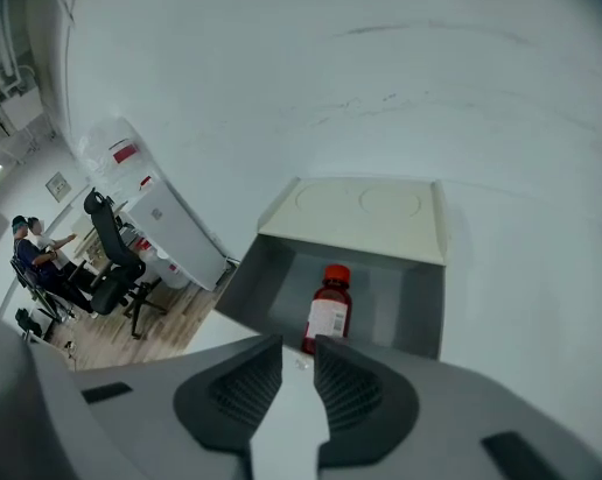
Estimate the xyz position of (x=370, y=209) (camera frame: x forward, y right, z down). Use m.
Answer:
(0.222, 0.091, -0.041)

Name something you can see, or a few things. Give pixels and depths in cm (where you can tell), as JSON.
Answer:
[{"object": "small bottle", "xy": [331, 304], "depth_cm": 18.1}, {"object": "box", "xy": [420, 304]}]

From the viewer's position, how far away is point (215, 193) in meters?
0.721

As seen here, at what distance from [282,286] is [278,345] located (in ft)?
0.567

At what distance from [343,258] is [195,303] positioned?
134.7 centimetres

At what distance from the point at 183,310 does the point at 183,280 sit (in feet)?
0.890

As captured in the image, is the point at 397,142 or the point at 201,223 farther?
the point at 201,223

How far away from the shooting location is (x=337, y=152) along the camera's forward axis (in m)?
0.379

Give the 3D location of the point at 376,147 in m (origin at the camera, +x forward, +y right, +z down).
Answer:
(0.330, 0.156, -0.194)

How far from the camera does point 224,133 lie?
0.475 meters

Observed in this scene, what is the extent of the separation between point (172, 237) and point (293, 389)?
1.126 metres

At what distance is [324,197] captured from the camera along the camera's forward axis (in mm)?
267

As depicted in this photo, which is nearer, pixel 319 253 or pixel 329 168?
pixel 319 253

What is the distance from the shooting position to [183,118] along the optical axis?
0.477m

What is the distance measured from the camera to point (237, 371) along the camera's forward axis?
0.060 metres

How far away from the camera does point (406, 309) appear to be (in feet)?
0.631

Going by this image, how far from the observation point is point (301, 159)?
17.13 inches

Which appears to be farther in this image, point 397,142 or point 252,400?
point 397,142
